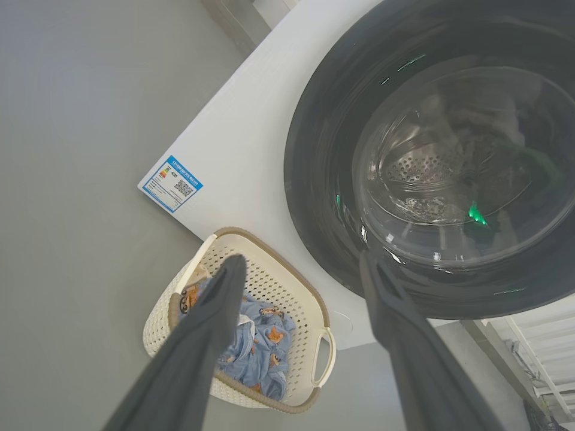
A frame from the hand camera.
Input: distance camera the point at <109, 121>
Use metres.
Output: Roughly 0.581 metres.
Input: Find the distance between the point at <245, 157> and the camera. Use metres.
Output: Roughly 0.433 metres.
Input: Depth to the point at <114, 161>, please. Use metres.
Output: Roughly 0.549 metres.
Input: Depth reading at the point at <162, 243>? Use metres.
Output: Roughly 0.543 metres.
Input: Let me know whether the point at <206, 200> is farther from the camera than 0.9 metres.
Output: No.
